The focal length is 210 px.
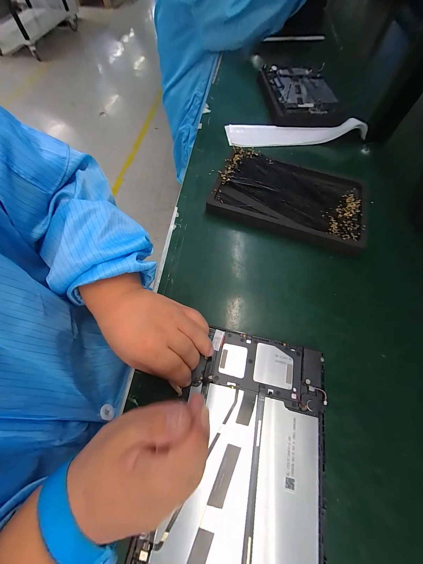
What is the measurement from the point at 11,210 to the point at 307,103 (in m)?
0.56

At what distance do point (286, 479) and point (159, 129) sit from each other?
7.020ft

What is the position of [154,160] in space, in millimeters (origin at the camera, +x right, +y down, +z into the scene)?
(-461, -980, 1682)

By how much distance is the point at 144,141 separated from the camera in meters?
1.81

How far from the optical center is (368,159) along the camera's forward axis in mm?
404

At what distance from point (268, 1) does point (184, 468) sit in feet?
3.00

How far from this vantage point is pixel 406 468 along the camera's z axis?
0.676ft

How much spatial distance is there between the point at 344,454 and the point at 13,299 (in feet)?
1.09

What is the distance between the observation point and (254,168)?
37.4cm

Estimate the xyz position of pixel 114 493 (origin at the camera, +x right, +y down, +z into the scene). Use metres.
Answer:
(-0.055, 0.120, 0.119)

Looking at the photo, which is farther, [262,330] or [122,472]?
[262,330]

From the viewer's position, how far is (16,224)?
18.9cm

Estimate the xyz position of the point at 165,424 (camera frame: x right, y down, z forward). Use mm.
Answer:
(-27, 85, 125)

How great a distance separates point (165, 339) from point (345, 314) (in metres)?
0.24

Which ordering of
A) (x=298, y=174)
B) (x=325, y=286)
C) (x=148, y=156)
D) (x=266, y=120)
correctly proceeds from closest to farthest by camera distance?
1. (x=325, y=286)
2. (x=298, y=174)
3. (x=266, y=120)
4. (x=148, y=156)

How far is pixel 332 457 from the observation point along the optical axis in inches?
8.22

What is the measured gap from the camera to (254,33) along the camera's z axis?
0.58 m

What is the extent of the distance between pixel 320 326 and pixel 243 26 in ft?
2.67

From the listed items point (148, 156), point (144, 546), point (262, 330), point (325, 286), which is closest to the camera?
point (144, 546)

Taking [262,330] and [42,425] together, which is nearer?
[42,425]

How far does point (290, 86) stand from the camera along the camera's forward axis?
0.50 m

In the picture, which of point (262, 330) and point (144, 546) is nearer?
point (144, 546)

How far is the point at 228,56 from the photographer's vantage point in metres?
0.67
